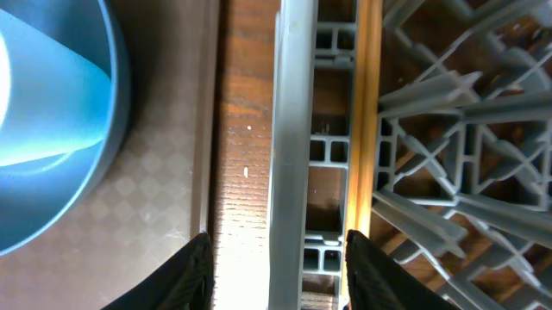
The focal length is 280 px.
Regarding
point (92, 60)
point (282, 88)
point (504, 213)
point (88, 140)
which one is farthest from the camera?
point (92, 60)

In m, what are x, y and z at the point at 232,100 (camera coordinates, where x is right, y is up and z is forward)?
(-0.027, 0.035, 0.185)

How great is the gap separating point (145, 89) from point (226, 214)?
0.329 feet

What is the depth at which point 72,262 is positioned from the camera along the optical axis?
0.193m

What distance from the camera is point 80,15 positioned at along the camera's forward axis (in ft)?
0.588

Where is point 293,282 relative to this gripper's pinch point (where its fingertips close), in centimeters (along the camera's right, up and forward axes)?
(0.7, -0.6, -0.7)

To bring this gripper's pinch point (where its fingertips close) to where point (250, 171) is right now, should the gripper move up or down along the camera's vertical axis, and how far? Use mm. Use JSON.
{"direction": "up", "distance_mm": 23}

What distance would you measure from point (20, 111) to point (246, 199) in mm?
123

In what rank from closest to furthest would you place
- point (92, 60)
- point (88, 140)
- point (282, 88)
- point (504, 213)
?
point (282, 88), point (504, 213), point (88, 140), point (92, 60)

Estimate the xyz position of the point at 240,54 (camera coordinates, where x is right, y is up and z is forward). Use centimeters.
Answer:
(-2.2, 6.5, 18.3)

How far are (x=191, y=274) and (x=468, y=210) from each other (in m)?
0.156

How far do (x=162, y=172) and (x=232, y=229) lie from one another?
6.1cm

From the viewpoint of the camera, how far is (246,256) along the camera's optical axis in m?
0.190

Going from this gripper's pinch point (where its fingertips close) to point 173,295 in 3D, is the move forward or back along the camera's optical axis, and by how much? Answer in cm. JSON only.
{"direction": "back", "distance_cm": 2.6}

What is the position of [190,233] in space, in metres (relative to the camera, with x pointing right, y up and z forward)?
(-0.056, -0.054, 0.190)

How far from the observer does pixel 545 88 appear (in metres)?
0.153

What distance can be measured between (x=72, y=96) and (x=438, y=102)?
0.159 meters

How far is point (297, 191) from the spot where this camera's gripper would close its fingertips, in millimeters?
26

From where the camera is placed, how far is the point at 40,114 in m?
0.115

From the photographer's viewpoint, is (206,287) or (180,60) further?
(180,60)

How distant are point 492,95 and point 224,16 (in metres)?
0.170

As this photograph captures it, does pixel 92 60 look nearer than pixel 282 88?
No

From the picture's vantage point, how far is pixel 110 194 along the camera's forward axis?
0.190 metres

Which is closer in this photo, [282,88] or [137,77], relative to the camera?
[282,88]

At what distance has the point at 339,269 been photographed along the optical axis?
17.3 cm

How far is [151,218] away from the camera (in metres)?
0.190

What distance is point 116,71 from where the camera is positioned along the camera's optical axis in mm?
137
